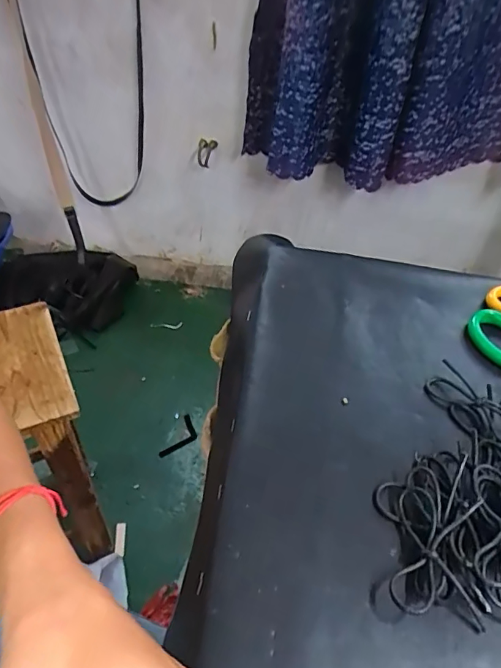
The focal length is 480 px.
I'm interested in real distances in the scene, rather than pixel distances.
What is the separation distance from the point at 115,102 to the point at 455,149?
822 millimetres

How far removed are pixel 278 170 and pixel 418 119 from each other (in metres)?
0.314

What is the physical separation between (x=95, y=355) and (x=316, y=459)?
1.088 meters

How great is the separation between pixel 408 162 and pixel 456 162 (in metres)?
0.125

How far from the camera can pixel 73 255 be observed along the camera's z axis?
137.2 centimetres

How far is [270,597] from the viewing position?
252 mm

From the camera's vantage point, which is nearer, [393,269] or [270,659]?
[270,659]

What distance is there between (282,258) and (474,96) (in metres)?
0.793

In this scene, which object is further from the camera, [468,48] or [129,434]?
[129,434]

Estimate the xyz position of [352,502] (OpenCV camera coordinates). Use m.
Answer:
(0.063, 0.104, 0.296)

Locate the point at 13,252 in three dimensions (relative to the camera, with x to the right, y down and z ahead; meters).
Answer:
(-0.735, -0.253, 1.485)

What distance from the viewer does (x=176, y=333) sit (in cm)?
138.1

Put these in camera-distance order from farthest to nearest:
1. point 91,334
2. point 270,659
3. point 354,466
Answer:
1. point 91,334
2. point 354,466
3. point 270,659

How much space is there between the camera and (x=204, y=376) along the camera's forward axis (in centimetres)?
124.3

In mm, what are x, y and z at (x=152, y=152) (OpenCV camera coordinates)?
(-257, -478, 1261)

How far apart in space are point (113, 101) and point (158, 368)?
2.238ft

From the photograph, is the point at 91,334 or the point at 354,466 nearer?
the point at 354,466

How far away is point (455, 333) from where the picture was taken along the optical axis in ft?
1.322

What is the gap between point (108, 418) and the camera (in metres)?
1.209

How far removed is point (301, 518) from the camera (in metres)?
0.287

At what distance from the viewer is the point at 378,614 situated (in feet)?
0.818

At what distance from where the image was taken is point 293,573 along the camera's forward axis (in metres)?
0.262

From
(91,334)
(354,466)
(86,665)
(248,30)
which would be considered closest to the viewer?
(86,665)
